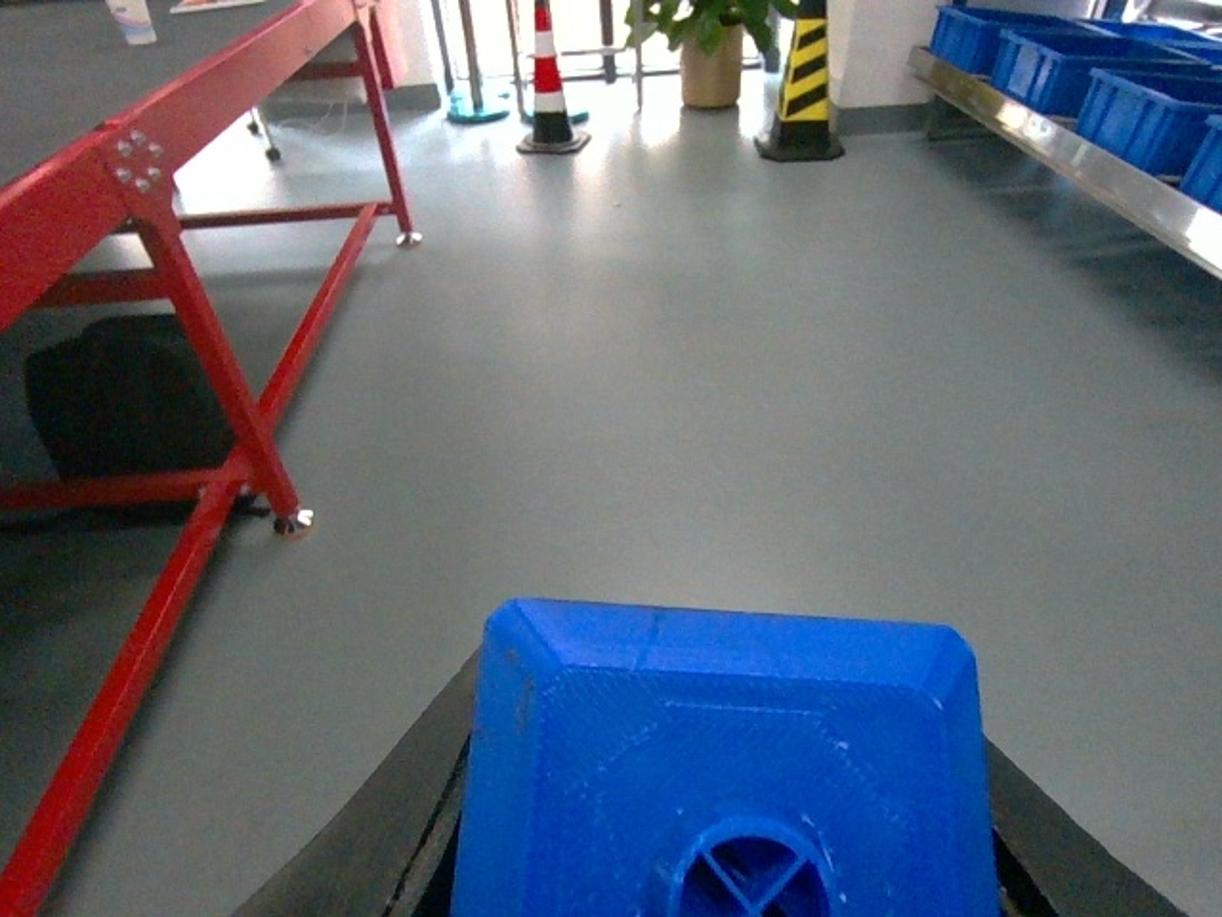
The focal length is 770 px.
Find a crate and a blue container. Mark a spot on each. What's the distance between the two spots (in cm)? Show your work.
Crate: at (1041, 71), depth ≈ 226.3 cm
Blue container: at (676, 763), depth ≈ 6.2 cm
Difference across the image ≈ 173.6 cm
Depth difference = 226.3 − 6.2 = 220.1 cm
Distance = √(difference across the image² + depth difference²) = √(173.6² + 220.1²) = 280.3 cm
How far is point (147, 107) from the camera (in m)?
1.089
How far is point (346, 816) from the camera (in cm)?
6.8
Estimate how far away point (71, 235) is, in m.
0.925
